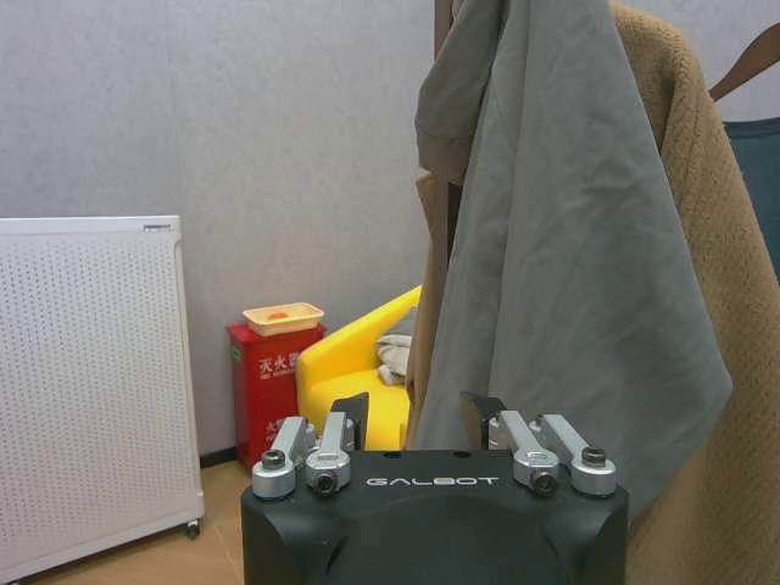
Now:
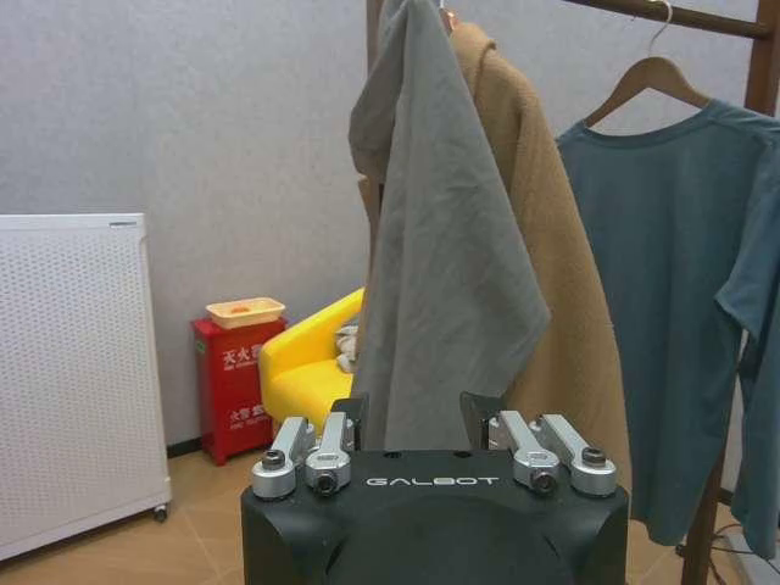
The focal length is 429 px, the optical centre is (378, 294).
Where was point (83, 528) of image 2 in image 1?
[114, 542]
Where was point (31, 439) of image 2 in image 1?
[63, 449]
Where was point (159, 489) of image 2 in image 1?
[191, 503]
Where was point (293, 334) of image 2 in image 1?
[331, 342]
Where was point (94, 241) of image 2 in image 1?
[128, 245]
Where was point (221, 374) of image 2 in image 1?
[257, 383]
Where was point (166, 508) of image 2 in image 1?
[198, 524]
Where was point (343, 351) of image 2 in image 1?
[384, 362]
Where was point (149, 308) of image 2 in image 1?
[183, 315]
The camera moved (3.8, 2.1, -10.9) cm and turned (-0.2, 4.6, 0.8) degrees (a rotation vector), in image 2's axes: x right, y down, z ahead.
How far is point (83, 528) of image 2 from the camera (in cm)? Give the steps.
In image 1: (114, 542)
Lens distortion: small
Without the rotation = (114, 542) rotated by (0.2, -4.6, -0.8) degrees = (68, 558)
Parallax in y = 558 − 528 = 30 px
Pixels from centre = 558 − 294 = 264 px
Depth = (focal length × move down − pixels from centre × move ahead) ÷ parallax = (429 × 2.1 − 264 × (-10.9)) ÷ 30 = (900.9 − (-2877.6)) ÷ 30 = 3778.5 ÷ 30 = 126.0 cm
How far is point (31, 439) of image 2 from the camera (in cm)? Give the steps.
In image 1: (63, 449)
Lens distortion: small
Without the rotation = (63, 449) rotated by (0.2, -4.6, -0.8) degrees = (9, 462)
Parallax in y = 462 − 439 = 23 px
Pixels from centre = 462 − 294 = 168 px
Depth = (focal length × move down − pixels from centre × move ahead) ÷ parallax = (429 × 2.1 − 168 × (-10.9)) ÷ 23 = (900.9 − (-1831.2)) ÷ 23 = 2732.1 ÷ 23 = 118.8 cm
